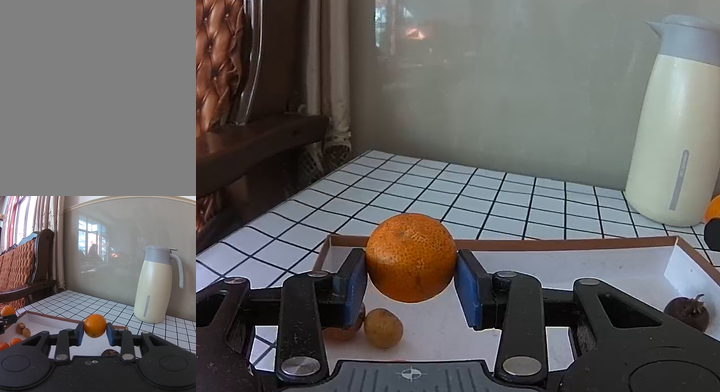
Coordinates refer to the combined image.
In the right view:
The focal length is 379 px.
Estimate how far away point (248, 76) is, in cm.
53.3
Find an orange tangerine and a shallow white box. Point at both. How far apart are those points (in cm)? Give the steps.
Orange tangerine: pixel (410, 256), depth ≈ 13.6 cm
Shallow white box: pixel (675, 262), depth ≈ 29.3 cm
Gap across the image ≈ 26.2 cm
Depth gap = 29.3 - 13.6 = 15.7 cm
Straight-line distance = √(gap across the image² + depth gap²) = √(26.2² + 15.7²) = 30.5 cm
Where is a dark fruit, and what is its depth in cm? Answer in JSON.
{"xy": [688, 313], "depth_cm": 22.3}
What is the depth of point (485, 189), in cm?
51.8
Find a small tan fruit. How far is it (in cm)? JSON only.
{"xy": [383, 328], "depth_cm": 23.3}
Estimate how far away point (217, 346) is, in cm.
6.1
